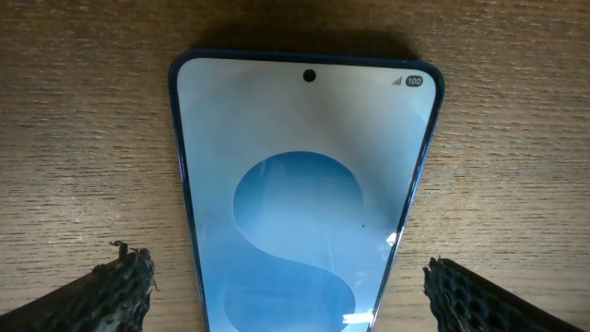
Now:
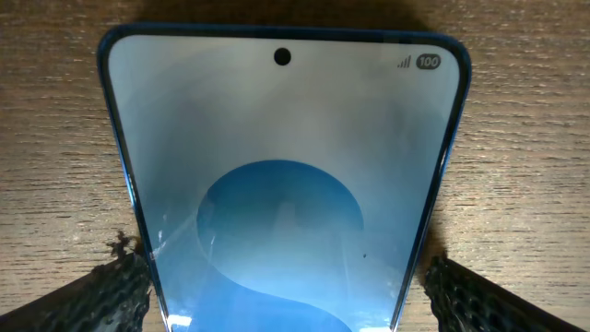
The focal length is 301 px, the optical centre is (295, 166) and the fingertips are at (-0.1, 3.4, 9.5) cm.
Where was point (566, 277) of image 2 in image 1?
[507, 245]
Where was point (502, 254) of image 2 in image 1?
[460, 228]
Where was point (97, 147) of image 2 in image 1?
[144, 142]
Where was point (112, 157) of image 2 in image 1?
[156, 150]
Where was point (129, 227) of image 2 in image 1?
[164, 207]
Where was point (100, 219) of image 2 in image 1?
[140, 201]
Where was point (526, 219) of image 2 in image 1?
[477, 201]
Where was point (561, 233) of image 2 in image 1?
[503, 211]
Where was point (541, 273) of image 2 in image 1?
[489, 243]
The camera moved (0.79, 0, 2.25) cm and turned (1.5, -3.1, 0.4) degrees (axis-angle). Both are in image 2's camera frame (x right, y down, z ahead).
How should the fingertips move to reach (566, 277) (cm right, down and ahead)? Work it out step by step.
Same point in image 1: (507, 245)
Lens distortion: small
With the camera's turn undone = (507, 245) rotated by (-1.5, 3.1, -0.4) degrees = (535, 255)
Shift in x = 535 - 566 = -31 px
Pixels from centre = 535 - 295 = 240 px
Depth = (focal length * move right - pixels from centre * move ahead) / shift = (301 * 0.79 - 240 * 2.25) / (-31) = (237.79 - 540) / (-31) = -302.21 / (-31) = 9.7 cm
Right of the camera = (x - centre x) * depth / focal length = (566 - 295) * 9.7 / 301 = 8.7 cm
Down from the camera = (y - centre y) * depth / focal length = (277 - 166) * 9.7 / 301 = 3.6 cm
Offset = (right, down, depth) - fingertips = (8.7, 3.6, 9.7) - (-0.1, 3.4, 9.5) = (8.8, 0.2, 0.2) cm
Between the fingers? no
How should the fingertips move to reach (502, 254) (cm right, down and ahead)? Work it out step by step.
Same point in image 1: (460, 228)
Lens distortion: small
With the camera's turn undone = (460, 228) rotated by (-1.5, 3.1, -0.4) degrees = (483, 237)
Shift in x = 483 - 502 = -19 px
Pixels from centre = 483 - 295 = 188 px
Depth = (focal length * move right - pixels from centre * move ahead) / shift = (301 * 0.79 - 188 * 2.25) / (-19) = (237.79 - 423) / (-19) = -185.21 / (-19) = 9.7 cm
Right of the camera = (x - centre x) * depth / focal length = (502 - 295) * 9.7 / 301 = 6.7 cm
Down from the camera = (y - centre y) * depth / focal length = (254 - 166) * 9.7 / 301 = 2.8 cm
Offset = (right, down, depth) - fingertips = (6.7, 2.8, 9.7) - (-0.1, 3.4, 9.5) = (6.8, -0.6, 0.2) cm
Between the fingers? no
